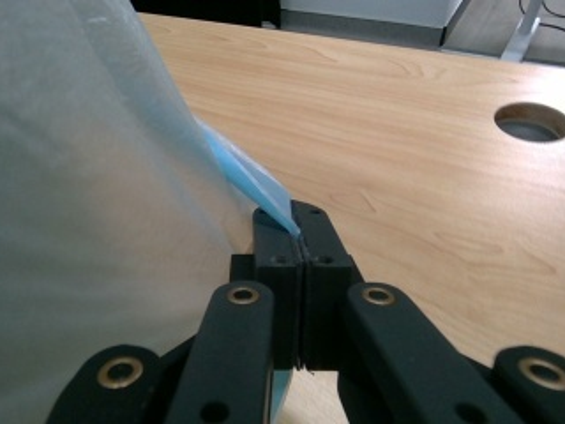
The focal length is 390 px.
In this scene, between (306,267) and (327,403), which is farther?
(327,403)

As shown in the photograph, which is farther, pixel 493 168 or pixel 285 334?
pixel 493 168

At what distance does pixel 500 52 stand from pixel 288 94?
151.4 centimetres

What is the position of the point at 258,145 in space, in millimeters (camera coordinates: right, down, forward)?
(-19, -52, 303)

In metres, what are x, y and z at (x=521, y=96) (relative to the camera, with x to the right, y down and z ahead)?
(0.190, -0.092, 0.320)

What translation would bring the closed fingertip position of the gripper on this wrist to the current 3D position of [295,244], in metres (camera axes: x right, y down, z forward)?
(0.003, 0.002, -0.019)

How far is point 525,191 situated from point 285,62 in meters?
0.243

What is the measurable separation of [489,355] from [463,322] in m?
0.018

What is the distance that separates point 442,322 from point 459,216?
7.5 cm

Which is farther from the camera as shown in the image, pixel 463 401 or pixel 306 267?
pixel 306 267

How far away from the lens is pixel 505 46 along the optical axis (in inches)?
60.51

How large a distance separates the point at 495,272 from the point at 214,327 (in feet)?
0.657

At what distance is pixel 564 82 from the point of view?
1.071 ft

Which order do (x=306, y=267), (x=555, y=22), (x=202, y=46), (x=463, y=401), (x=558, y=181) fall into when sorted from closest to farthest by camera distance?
(x=463, y=401) → (x=306, y=267) → (x=558, y=181) → (x=202, y=46) → (x=555, y=22)

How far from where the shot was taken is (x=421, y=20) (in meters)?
1.599

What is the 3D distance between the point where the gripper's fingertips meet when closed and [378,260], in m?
0.128

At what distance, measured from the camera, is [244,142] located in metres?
0.307

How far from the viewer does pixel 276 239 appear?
0.095 metres

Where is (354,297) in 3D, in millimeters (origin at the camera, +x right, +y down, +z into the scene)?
(13, 16, 72)

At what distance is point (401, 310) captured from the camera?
0.069m

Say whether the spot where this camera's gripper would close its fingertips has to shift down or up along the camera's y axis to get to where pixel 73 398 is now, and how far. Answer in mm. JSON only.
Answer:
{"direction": "down", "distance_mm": 18}

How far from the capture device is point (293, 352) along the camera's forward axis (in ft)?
0.277

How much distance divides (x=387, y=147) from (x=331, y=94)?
84 mm

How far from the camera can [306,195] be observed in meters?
0.264

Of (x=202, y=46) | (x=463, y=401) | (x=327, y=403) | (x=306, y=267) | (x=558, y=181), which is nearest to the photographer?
(x=463, y=401)

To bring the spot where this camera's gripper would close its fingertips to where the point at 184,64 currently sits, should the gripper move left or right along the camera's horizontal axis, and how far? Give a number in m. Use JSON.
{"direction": "left", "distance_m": 0.105}

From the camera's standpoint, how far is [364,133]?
0.997 feet
